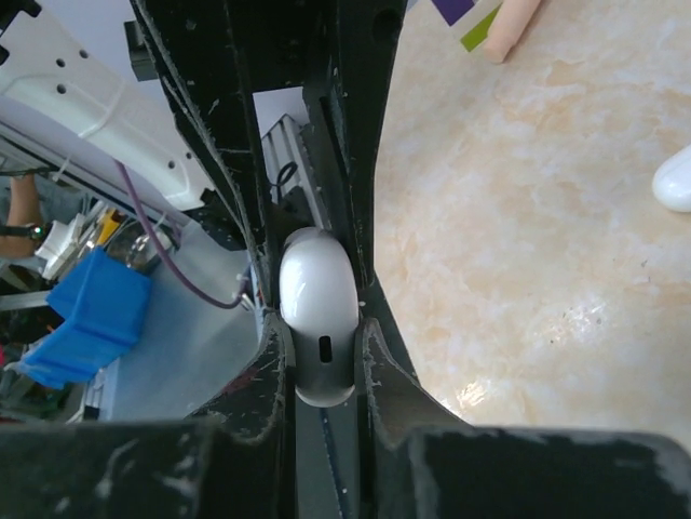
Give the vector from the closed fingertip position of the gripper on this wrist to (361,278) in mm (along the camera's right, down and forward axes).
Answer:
(9, -15, 1)

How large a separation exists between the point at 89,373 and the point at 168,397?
0.307m

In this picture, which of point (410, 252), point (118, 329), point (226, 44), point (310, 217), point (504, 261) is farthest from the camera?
point (118, 329)

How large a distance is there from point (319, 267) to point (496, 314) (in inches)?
10.10

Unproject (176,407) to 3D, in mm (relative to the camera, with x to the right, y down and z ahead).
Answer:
(-218, 190, 597)

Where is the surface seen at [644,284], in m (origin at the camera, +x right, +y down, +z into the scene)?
(0.187, 0.016, 0.290)

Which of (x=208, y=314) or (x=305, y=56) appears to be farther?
(x=208, y=314)

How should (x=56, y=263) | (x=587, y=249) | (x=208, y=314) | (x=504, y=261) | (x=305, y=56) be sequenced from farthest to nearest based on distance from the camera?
1. (x=56, y=263)
2. (x=208, y=314)
3. (x=504, y=261)
4. (x=587, y=249)
5. (x=305, y=56)

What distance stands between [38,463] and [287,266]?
0.104 m

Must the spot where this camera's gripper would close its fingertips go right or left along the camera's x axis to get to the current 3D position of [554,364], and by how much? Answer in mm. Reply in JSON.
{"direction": "right", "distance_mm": 142}

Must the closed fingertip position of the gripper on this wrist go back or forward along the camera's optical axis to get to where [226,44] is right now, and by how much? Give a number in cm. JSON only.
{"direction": "back", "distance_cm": 4.2}

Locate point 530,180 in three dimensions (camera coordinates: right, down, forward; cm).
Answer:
(15.3, -6.6, 38.6)

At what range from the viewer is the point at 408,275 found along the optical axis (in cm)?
43.3

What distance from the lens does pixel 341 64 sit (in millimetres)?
117

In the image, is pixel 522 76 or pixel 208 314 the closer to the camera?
pixel 522 76

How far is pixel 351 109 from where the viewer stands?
0.125 meters

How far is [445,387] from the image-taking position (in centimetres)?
35.4

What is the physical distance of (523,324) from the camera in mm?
334

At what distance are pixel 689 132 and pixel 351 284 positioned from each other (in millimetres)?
307

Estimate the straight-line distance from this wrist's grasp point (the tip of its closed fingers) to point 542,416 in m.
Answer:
0.212

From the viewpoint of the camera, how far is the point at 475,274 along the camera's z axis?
0.382m

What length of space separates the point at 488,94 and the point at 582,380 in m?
0.299

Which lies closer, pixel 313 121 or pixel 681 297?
pixel 313 121

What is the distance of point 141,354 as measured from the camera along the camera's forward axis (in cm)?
74.2

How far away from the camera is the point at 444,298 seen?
1.288 ft

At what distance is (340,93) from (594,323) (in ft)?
0.835

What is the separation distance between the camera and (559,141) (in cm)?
38.2
